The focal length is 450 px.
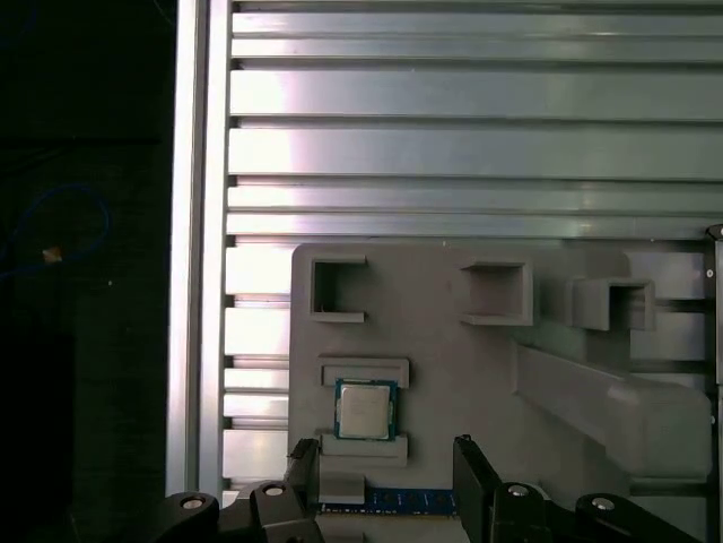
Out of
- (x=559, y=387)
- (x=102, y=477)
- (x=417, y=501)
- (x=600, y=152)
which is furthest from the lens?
(x=102, y=477)

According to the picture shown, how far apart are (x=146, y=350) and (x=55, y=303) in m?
0.271

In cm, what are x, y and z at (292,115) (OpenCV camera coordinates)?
(-4.7, -10.8, 29.9)

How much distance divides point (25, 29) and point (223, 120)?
1.312 meters

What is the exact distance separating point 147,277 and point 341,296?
1.025 m

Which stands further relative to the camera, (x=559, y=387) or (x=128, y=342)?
(x=128, y=342)

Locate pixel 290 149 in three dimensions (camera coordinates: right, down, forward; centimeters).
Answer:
(-4.7, -8.5, 29.8)

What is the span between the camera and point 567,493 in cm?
28.2

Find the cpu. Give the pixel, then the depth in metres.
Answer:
(365, 408), 0.271 metres

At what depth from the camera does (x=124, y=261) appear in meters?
1.160

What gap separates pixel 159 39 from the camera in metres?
1.169

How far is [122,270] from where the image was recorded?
3.803 feet

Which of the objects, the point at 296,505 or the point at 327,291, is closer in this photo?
the point at 296,505

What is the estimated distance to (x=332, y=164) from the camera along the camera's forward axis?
11.71 inches

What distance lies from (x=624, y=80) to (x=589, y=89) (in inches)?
0.96

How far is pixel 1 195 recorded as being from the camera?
1163 mm

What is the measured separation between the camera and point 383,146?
0.297 m

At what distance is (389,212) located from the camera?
298 mm
